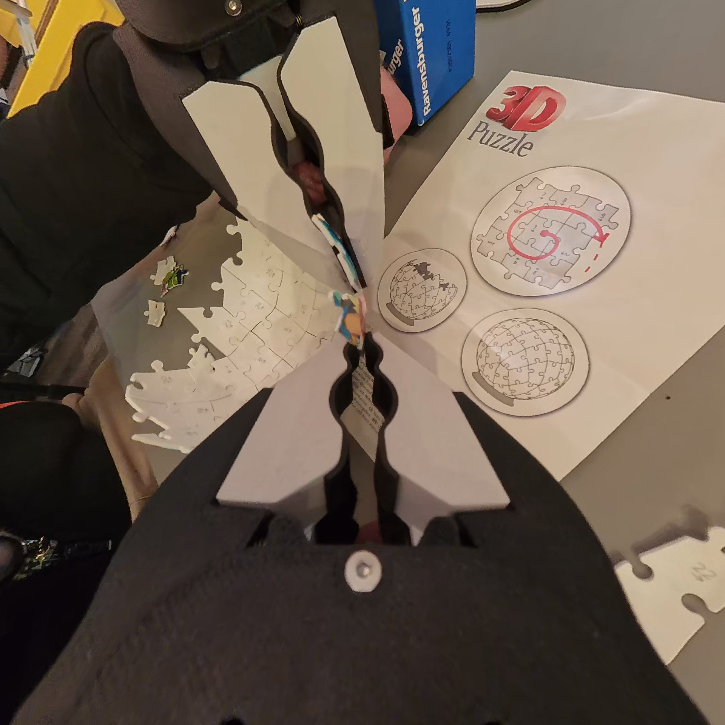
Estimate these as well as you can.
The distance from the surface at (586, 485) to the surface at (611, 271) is 8.7 cm.
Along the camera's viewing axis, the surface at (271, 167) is 11.5 cm out.
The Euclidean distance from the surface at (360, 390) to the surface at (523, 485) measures 11.5 cm.
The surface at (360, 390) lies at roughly 17.6 cm from the camera.
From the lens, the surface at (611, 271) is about 12.7 cm away.
